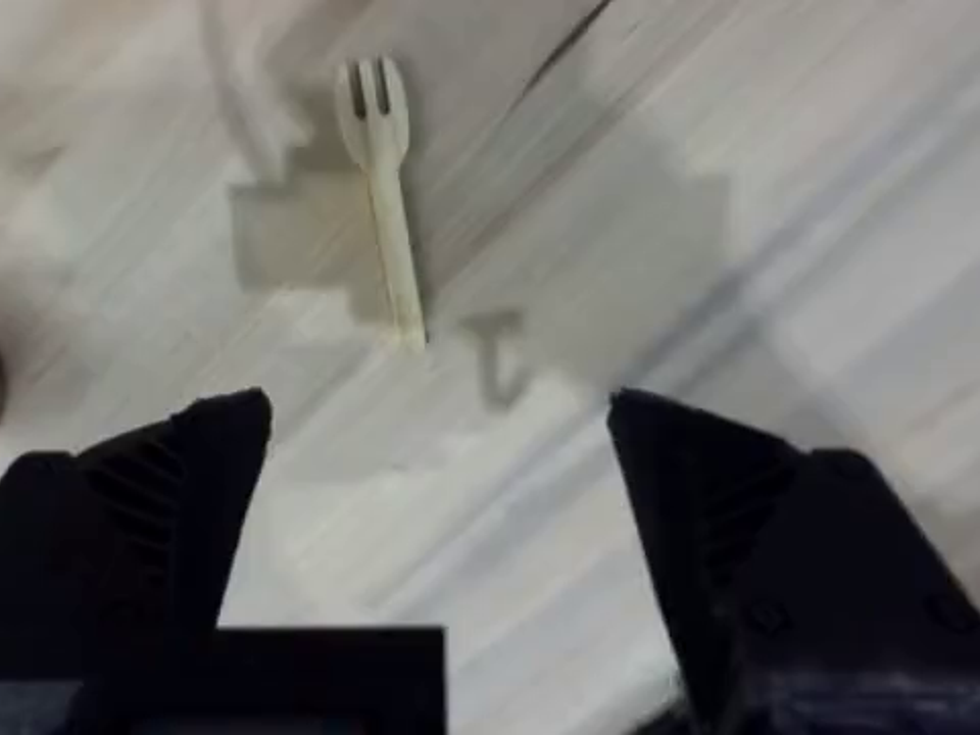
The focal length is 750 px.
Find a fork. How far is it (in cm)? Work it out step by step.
Pixel: (368, 88)
Endpoints: (363, 59), (411, 347)
Size in pixels = √((411 - 363)² + (347 - 59)²) = 292 px
True size ≈ 11.0 cm
Distance from the camera = focal length · true size / size in pixels = 750 · 11.0 / 292 = 28.3 cm
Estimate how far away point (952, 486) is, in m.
0.341
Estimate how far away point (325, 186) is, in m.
0.281
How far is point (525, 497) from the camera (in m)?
0.335
